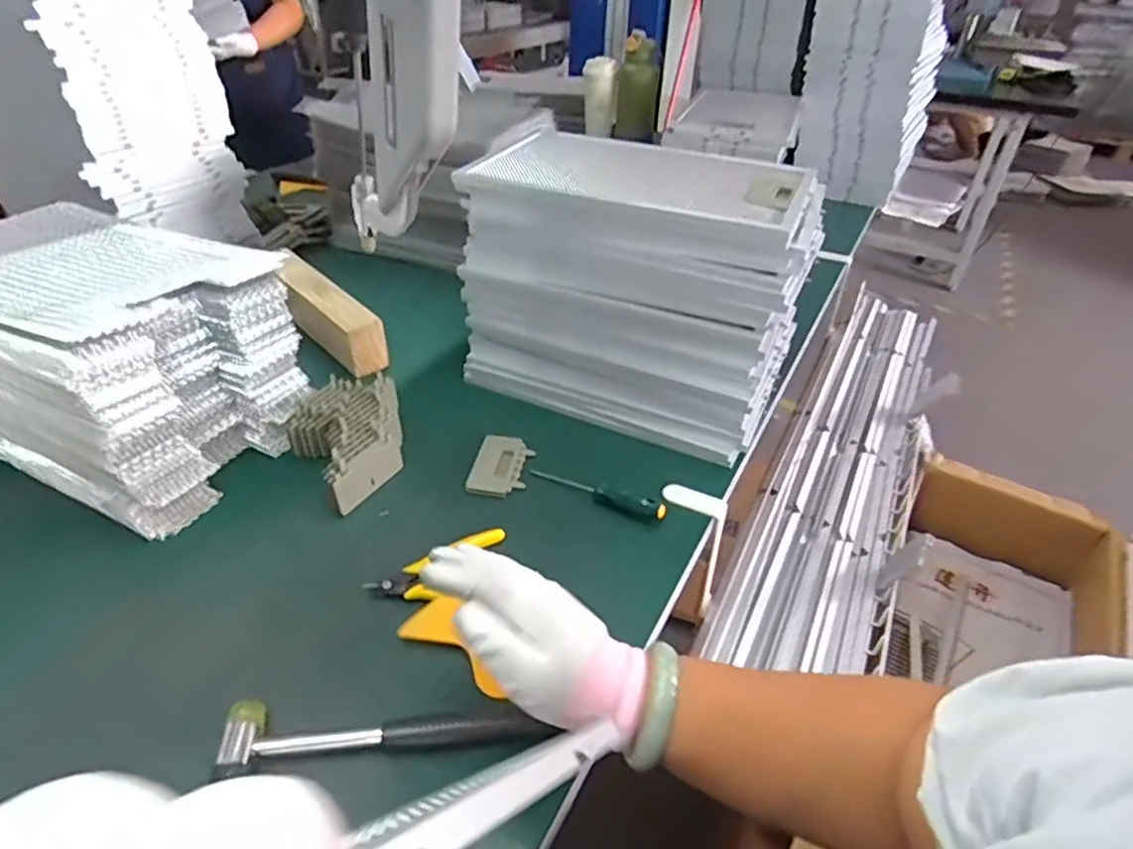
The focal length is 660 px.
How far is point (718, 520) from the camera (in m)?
0.674
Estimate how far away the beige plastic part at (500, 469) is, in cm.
67.8
